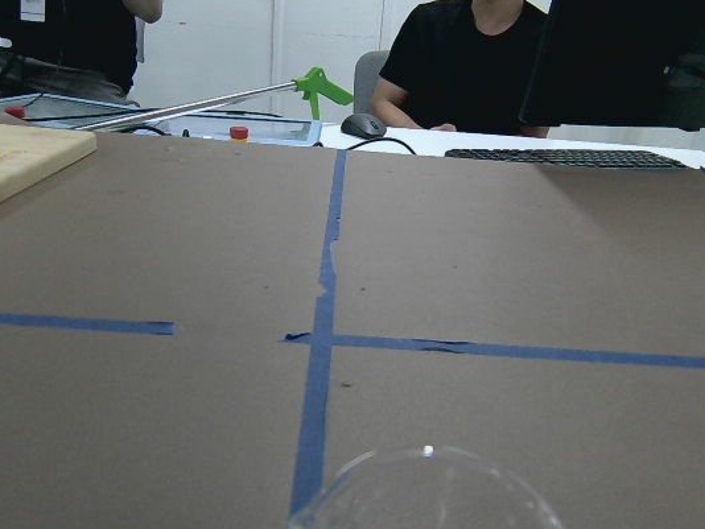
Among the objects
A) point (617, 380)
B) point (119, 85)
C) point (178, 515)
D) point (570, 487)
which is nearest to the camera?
point (178, 515)

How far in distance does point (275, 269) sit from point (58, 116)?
2.718 ft

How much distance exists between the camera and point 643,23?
69.2cm

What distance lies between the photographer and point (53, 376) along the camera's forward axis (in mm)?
253

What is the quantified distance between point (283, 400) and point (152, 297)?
0.112 meters

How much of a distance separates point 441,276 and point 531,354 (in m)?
0.092

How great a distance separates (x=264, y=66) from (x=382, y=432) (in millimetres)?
2388

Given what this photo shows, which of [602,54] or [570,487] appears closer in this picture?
[570,487]

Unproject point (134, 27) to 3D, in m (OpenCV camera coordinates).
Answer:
(-0.584, -0.635, 1.629)

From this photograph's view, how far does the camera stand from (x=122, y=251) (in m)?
0.373

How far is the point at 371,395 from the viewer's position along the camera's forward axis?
0.846ft

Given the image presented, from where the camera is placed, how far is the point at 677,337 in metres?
0.328

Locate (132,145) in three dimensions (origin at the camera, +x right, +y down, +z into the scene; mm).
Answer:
(-218, -118, 606)

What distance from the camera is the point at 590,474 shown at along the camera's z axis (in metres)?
0.224

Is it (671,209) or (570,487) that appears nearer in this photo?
(570,487)

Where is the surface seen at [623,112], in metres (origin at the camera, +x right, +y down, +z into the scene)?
(0.330, -0.185, 0.742)

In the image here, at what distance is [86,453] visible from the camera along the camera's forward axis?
0.701 ft

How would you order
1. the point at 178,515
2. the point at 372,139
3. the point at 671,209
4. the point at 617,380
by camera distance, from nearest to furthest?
the point at 178,515, the point at 617,380, the point at 671,209, the point at 372,139

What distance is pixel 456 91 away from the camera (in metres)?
1.563

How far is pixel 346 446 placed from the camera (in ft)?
0.746

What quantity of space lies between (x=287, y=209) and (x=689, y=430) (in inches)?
12.16

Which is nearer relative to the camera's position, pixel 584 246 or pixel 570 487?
pixel 570 487

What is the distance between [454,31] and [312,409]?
4.863 feet
